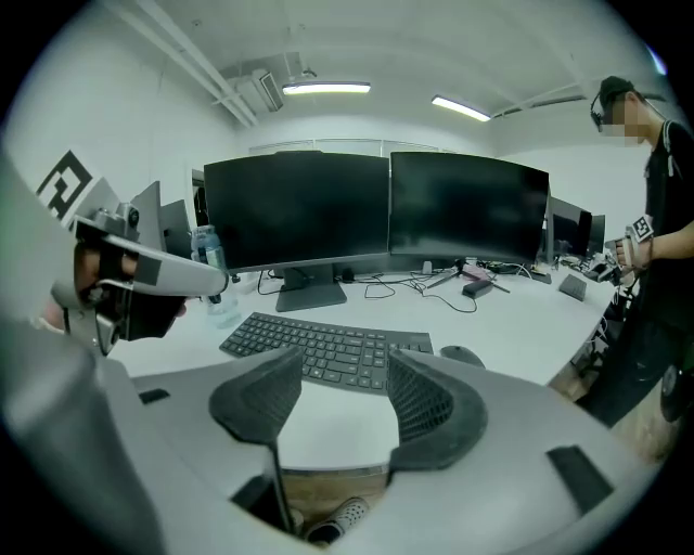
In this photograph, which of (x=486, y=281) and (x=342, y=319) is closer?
(x=342, y=319)

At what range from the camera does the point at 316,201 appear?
426 mm

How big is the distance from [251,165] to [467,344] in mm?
669

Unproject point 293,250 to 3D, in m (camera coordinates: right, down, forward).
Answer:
(-0.154, -0.063, 0.453)

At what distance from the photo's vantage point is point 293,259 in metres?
0.461

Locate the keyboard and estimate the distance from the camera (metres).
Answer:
(325,344), 0.292 metres

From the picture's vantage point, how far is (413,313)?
410mm

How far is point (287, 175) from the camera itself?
38.1 centimetres

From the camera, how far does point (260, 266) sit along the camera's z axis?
439 millimetres

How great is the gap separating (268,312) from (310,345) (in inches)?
8.12

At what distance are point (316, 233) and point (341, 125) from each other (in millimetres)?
3020

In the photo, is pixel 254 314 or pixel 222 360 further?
pixel 254 314

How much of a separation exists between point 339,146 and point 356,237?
2.803 metres

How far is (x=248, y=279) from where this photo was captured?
63.6 centimetres

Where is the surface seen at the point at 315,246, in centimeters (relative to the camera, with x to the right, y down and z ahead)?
(-9.3, -7.7, 46.7)

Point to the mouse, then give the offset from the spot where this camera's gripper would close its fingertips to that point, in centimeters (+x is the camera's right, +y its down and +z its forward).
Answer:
(464, 356), offset (21.6, 9.5, 13.0)

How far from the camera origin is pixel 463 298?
0.458 meters

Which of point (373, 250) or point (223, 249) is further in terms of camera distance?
point (373, 250)

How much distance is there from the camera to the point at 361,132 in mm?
2314
